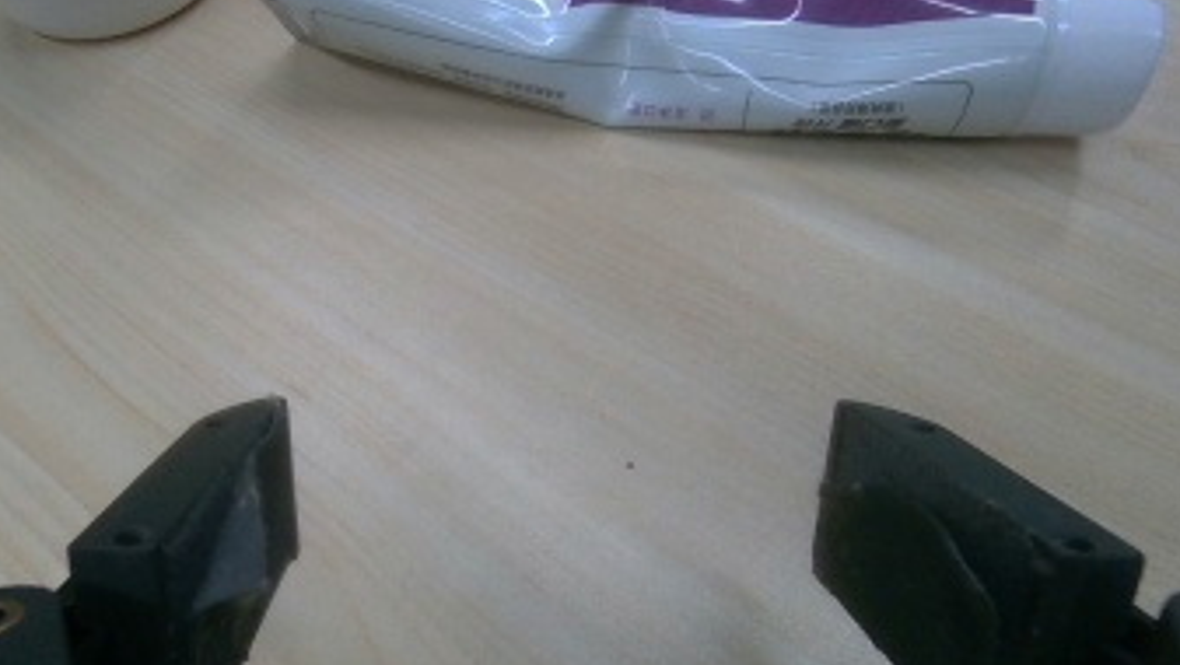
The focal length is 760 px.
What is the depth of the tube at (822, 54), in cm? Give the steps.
Real span ≈ 17.5 cm
Edges: (348, 54), (1157, 54)
Span in pixels = 1157 - 348 = 809 px
Distance = focal length * real span / span in pixels = 760 * 17.5 / 809 = 16.4 cm
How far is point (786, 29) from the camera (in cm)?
16.6
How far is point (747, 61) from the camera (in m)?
0.168
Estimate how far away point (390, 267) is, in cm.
17.1
